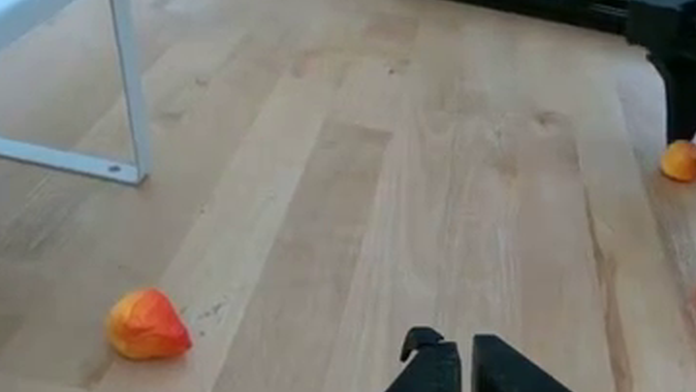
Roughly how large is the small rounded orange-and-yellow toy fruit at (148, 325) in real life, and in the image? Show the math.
Actual size ≈ 3.1 cm
Edges: (107, 325), (183, 325)
Apparent size = 183 − 107 = 76 px
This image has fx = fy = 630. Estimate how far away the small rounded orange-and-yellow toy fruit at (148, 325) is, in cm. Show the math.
Distance from the camera = focal length × actual size / apparent size = 630 × 3.1 / 76 = 25.7 cm
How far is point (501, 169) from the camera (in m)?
0.438
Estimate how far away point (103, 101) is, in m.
0.424
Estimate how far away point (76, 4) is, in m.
0.526
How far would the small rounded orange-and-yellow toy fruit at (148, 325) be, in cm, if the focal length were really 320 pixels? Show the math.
Distance from the camera = focal length × actual size / apparent size = 320 × 3.1 / 76 = 13.1 cm
